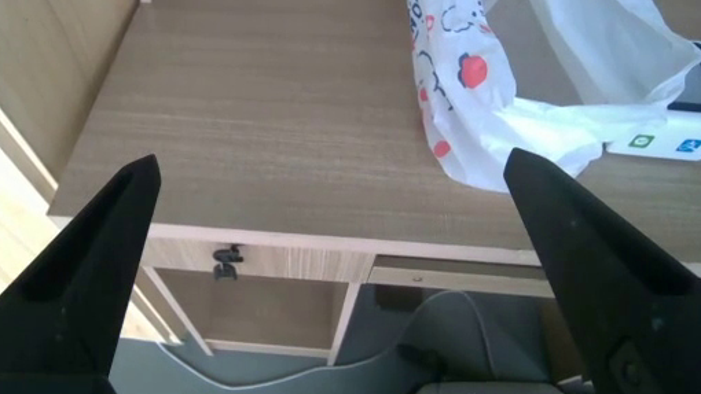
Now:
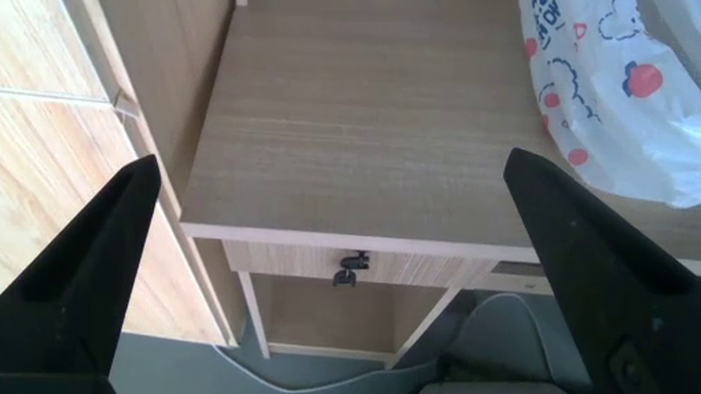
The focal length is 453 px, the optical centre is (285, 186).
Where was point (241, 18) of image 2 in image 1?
[143, 15]
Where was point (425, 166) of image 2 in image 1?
[297, 160]
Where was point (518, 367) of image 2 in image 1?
[460, 363]
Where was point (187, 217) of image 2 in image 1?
[54, 210]
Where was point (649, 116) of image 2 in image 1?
[482, 106]
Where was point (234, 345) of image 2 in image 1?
[177, 342]
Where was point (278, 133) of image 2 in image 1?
[158, 128]
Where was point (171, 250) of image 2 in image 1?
hidden
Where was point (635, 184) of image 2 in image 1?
[483, 175]
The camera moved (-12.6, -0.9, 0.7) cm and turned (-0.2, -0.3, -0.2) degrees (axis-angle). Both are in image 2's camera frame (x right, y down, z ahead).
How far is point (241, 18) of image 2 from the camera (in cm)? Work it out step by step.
In image 1: (143, 15)
Lens distortion: small
Corrected for the turn = (143, 15) rotated by (0.2, 0.3, 0.2) degrees = (146, 13)
Parallax in x = 146 − 241 = -95 px
Pixels from centre = 146 − 285 = -139 px
Depth = (focal length × move right − pixels from centre × move ahead) ÷ parallax = (453 × (-12.6) − (-139) × 0.7) ÷ (-95) = (-5707.8 − (-97.3)) ÷ (-95) = -5610.5 ÷ (-95) = 59.1 cm
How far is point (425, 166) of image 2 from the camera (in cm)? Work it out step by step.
In image 1: (297, 160)
Lens distortion: small
Corrected for the turn = (297, 160) rotated by (0.2, 0.3, 0.2) degrees = (299, 158)
Parallax in x = 299 − 425 = -126 px
Pixels from centre = 299 − 285 = 14 px
Depth = (focal length × move right − pixels from centre × move ahead) ÷ parallax = (453 × (-12.6) − 14 × 0.7) ÷ (-126) = (-5707.8 − 9.8) ÷ (-126) = -5717.6 ÷ (-126) = 45.4 cm
